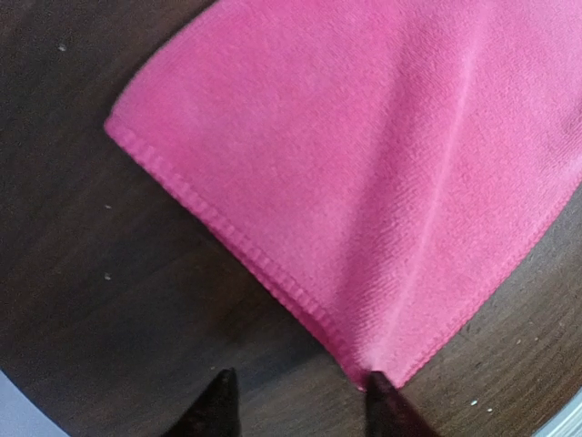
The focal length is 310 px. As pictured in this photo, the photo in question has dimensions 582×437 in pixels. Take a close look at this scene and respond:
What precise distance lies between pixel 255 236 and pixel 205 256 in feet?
0.064

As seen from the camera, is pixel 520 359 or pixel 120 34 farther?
pixel 520 359

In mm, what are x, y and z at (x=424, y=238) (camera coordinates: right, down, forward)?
(42, 3, 97)

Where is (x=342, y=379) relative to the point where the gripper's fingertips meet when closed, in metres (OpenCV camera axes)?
(0.017, 0.011, 0.025)

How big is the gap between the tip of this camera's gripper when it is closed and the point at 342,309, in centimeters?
3.0

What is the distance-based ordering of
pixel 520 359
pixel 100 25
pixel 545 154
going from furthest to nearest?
pixel 520 359 → pixel 545 154 → pixel 100 25

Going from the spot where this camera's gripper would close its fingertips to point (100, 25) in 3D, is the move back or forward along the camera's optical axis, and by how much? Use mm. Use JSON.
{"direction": "back", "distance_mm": 17}

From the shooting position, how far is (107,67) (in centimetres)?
8.0

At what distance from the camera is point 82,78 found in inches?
3.14

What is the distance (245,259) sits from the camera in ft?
0.325

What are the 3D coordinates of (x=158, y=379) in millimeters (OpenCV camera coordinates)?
(-59, 64, 109)

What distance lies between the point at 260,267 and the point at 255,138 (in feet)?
0.132

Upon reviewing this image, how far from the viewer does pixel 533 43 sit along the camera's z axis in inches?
3.27

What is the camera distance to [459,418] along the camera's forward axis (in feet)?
0.453

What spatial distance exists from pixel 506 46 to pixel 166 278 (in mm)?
154

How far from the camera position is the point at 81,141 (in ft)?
0.279

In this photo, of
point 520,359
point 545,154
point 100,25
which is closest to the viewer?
point 100,25

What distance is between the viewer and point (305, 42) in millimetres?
83

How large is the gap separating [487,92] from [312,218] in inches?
3.12

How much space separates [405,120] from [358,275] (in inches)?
2.02

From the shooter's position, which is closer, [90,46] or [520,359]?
[90,46]

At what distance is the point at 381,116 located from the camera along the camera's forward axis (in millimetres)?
88

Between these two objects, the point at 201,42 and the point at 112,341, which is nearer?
the point at 201,42

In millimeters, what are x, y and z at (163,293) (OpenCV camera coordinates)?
(-49, 24, 101)

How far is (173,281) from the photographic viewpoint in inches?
3.95

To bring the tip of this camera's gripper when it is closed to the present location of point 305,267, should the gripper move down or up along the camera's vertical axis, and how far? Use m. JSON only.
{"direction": "up", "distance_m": 0.040}

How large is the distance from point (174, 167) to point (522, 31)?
14.1cm
